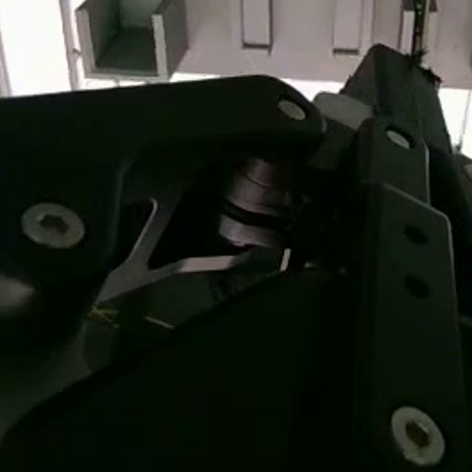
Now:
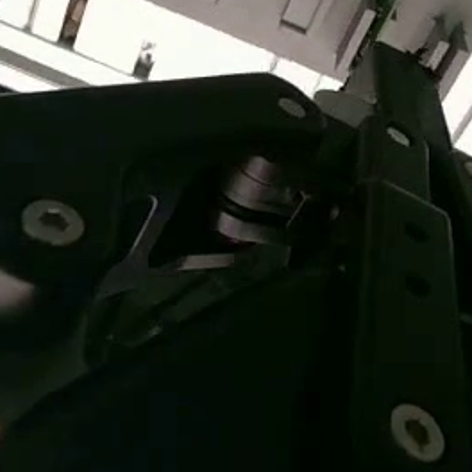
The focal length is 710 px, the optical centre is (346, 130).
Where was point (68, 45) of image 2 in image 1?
hidden
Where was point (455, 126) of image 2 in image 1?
out of view
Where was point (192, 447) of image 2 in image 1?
on the gripper
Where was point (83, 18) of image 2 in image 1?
hidden
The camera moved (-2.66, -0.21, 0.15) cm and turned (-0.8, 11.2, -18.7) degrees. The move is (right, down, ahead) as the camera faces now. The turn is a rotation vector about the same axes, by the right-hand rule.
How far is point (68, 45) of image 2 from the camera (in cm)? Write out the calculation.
Match in image 1: hidden, so can't triangulate
Estimated depth ≈ 35.8 cm
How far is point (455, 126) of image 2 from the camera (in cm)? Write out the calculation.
Match in image 1: out of view, so can't triangulate
Estimated depth ≈ 37.2 cm
